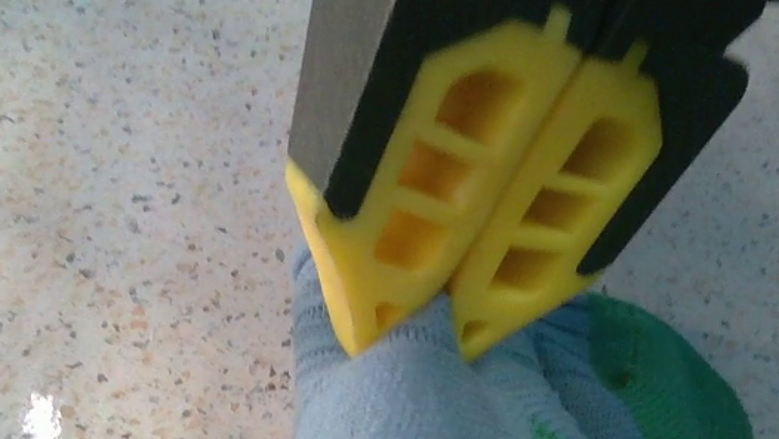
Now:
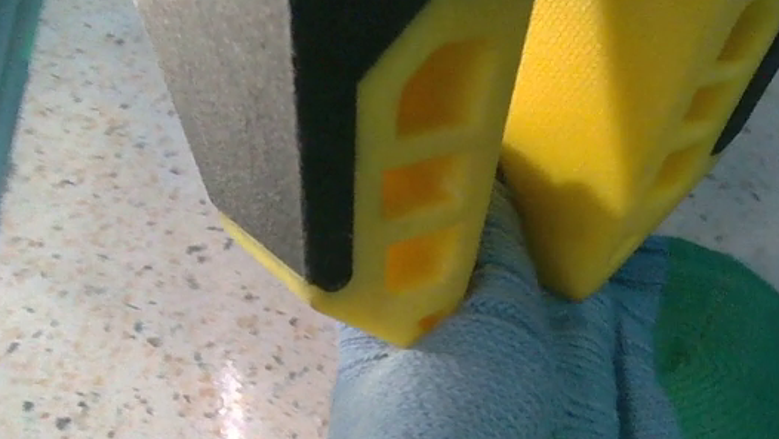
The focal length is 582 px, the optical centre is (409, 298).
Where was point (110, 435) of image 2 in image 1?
[24, 353]
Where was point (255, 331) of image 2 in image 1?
[195, 276]
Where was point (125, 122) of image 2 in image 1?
[78, 78]
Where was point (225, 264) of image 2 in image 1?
[171, 216]
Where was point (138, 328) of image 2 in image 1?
[70, 259]
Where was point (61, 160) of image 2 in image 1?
[0, 98]
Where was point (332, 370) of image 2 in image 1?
[268, 318]
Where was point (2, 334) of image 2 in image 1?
out of view
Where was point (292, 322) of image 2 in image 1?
[233, 274]
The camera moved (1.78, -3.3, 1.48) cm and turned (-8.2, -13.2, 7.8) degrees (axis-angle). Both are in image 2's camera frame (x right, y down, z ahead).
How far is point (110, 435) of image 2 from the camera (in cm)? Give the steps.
In image 1: (24, 353)
Lens distortion: small
Corrected for the turn = (24, 353) rotated by (8.2, 13.2, -7.8) degrees = (200, 305)
Parallax in y = 305 − 435 = -130 px
Pixels from centre = 305 − 298 = 7 px
Depth = (focal length × move down − pixels from centre × move ahead) / parallax = (582 × (-3.3) − 7 × 1.48) / (-130) = (-1920.6 − 10.36) / (-130) = -1930.96 / (-130) = 14.9 cm
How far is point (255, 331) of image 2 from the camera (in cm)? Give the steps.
In image 1: (195, 276)
Lens distortion: small
Corrected for the turn = (195, 276) rotated by (8.2, 13.2, -7.8) degrees = (329, 214)
Parallax in y = 214 − 331 = -117 px
Pixels from centre = 214 − 298 = -84 px
Depth = (focal length × move down − pixels from centre × move ahead) / parallax = (582 × (-3.3) − (-84) × 1.48) / (-117) = (-1920.6 − (-124.32)) / (-117) = -1796.28 / (-117) = 15.4 cm
